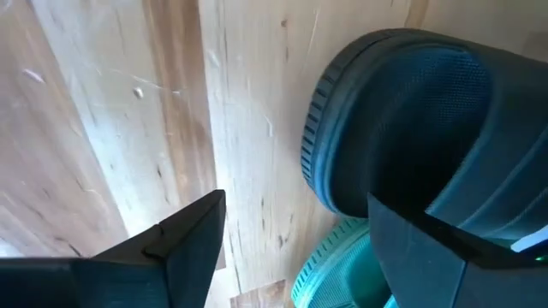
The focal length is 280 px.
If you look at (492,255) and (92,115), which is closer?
(492,255)

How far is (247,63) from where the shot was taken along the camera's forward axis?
106 mm

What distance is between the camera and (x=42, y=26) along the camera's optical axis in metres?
0.078

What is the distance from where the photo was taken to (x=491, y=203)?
0.116m

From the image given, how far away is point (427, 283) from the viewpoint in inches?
2.81

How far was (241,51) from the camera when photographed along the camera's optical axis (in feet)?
0.337

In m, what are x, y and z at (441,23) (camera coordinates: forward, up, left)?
(0.129, 0.063, -0.078)

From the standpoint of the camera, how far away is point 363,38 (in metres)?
0.115

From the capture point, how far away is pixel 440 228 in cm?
7.4

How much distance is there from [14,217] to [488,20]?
9.10 inches

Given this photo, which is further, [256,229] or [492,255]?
[256,229]

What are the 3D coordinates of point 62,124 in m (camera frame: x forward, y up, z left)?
(0.094, 0.011, 0.073)

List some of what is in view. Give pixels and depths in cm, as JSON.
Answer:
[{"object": "green slide", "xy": [336, 264], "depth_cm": 17.2}]

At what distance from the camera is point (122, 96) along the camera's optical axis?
9.6 centimetres

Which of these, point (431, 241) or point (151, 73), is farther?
point (151, 73)

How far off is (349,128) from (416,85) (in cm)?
3.0

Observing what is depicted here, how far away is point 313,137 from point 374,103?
0.028 m

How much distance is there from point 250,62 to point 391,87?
2.15 inches
